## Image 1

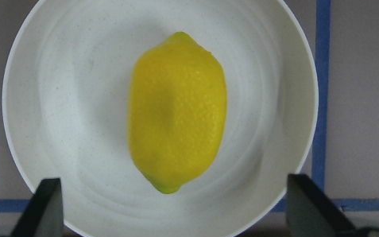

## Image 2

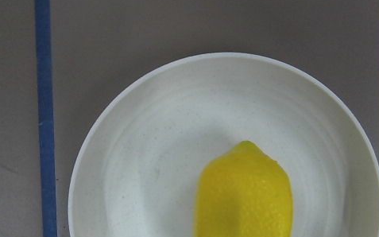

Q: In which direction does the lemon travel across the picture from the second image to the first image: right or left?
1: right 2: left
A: 2
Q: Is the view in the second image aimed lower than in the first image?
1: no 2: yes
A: 1
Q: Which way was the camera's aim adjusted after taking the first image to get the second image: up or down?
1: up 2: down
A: 1
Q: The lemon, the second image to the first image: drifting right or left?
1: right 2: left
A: 2
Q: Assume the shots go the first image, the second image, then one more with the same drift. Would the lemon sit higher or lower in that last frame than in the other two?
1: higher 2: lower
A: 2
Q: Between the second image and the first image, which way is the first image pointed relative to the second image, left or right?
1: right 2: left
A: 1
